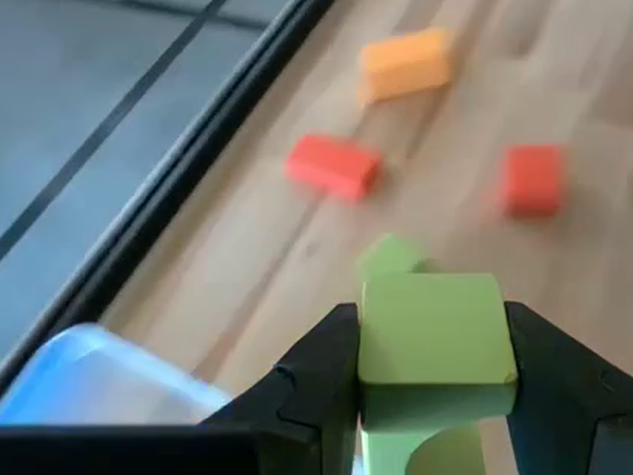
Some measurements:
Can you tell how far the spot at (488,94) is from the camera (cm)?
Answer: The spot at (488,94) sits about 34.6cm away.
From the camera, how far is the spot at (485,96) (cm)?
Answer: Close to 34.5cm.
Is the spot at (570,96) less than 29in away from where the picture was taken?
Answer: yes
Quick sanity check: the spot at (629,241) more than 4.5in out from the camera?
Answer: yes
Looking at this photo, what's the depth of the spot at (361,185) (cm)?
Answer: Around 31.9cm.
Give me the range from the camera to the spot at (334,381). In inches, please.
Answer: Roughly 2.8in from the viewpoint.
